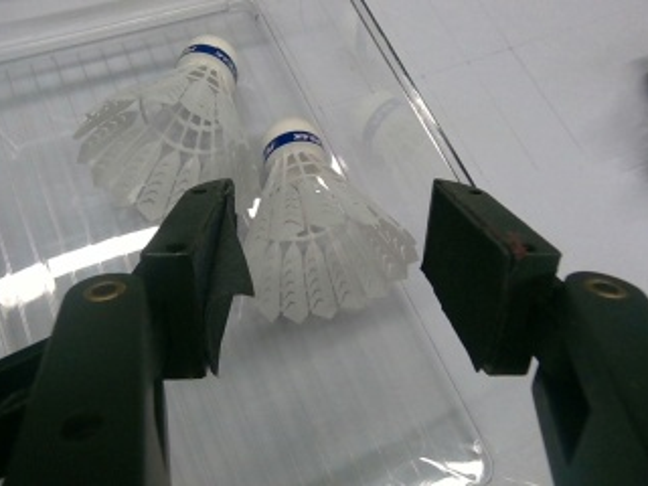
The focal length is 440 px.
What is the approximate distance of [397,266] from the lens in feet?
0.549

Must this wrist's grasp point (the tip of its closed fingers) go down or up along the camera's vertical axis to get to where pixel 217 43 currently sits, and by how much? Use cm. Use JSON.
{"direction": "up", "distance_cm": 7.9}

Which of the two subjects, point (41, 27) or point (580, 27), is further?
point (580, 27)

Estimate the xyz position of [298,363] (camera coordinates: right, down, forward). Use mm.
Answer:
(-10, 48, 175)

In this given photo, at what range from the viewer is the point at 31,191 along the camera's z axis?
17.9cm

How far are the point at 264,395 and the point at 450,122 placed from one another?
16.0cm

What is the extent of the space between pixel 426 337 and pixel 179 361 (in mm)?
128

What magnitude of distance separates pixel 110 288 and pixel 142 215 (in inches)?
4.65

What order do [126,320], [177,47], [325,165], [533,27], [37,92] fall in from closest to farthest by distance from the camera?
1. [126,320]
2. [325,165]
3. [37,92]
4. [177,47]
5. [533,27]

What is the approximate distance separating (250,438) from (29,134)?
15.9 centimetres

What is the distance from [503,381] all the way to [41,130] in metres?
0.227

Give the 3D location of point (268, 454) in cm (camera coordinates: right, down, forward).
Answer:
(-2.1, 7.9, 16.3)

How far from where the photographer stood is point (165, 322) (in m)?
0.081

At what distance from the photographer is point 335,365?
0.178 metres

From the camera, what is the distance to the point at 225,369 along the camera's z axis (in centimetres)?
17.0

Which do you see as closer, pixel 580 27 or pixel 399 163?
pixel 399 163

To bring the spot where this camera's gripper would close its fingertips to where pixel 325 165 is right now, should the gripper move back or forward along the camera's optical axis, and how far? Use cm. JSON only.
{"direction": "forward", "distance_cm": 6.0}

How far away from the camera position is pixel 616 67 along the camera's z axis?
0.259m

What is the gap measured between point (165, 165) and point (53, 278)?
2.49 inches

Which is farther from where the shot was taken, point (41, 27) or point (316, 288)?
point (41, 27)

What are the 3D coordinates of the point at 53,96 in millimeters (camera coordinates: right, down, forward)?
(-122, -66, 194)

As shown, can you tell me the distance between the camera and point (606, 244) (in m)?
0.219

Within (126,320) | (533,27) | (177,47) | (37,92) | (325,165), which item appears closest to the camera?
(126,320)

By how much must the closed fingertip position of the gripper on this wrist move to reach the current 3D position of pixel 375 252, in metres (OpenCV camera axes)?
(0.019, 0.008, 0.066)

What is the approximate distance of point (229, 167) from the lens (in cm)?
18.6

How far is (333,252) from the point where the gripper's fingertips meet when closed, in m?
0.076

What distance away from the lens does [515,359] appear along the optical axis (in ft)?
0.292
